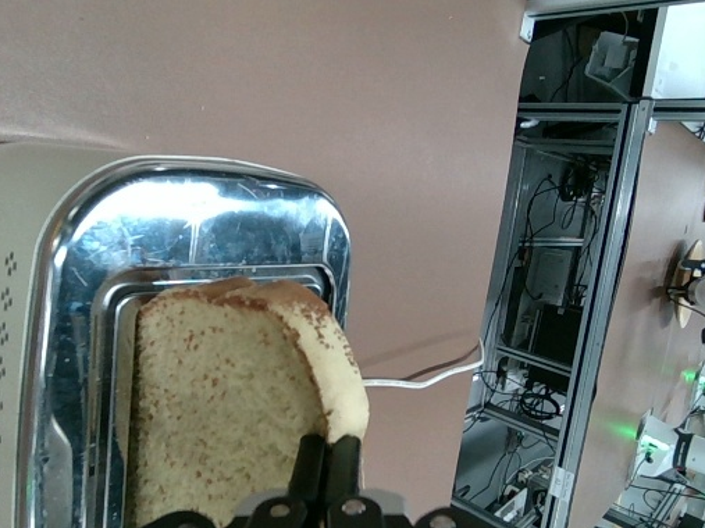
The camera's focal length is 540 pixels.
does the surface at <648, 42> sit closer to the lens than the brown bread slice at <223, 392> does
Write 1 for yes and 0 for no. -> 0
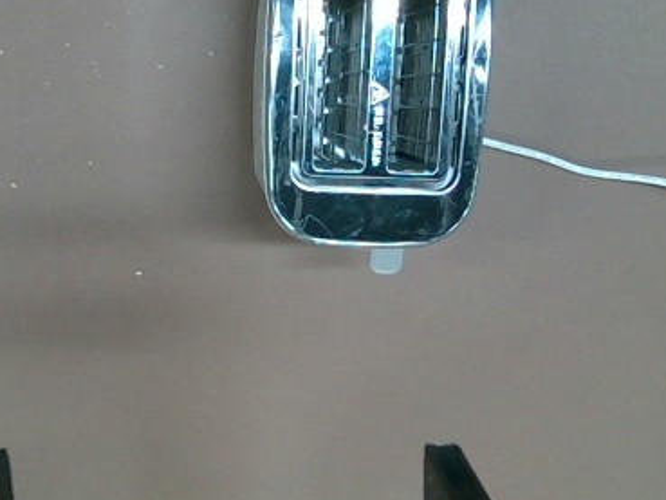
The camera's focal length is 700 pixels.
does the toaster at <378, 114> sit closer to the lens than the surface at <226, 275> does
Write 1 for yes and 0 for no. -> 1
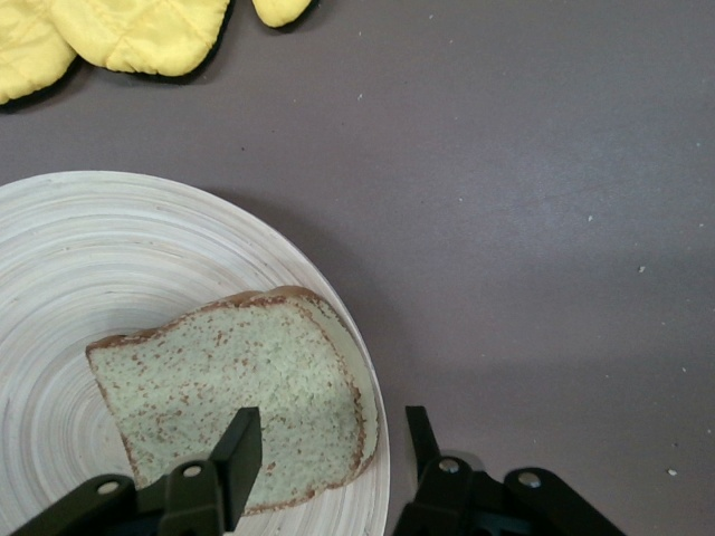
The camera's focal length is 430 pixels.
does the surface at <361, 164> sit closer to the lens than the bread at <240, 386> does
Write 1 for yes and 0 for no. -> 0
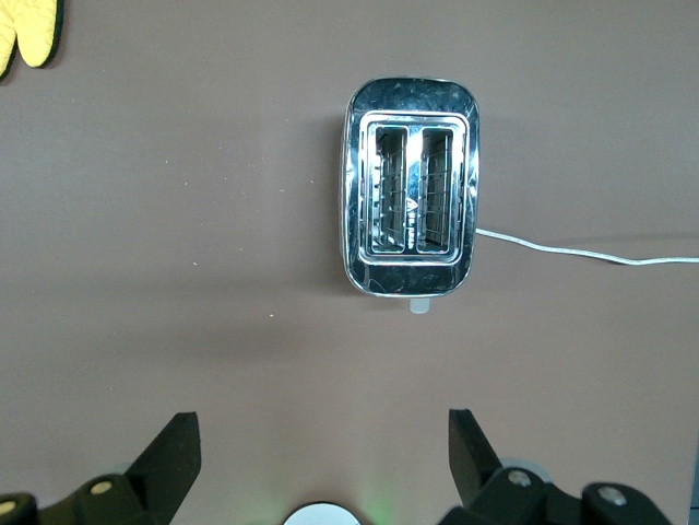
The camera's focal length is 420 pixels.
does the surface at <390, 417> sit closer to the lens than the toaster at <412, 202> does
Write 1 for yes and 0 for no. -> 0
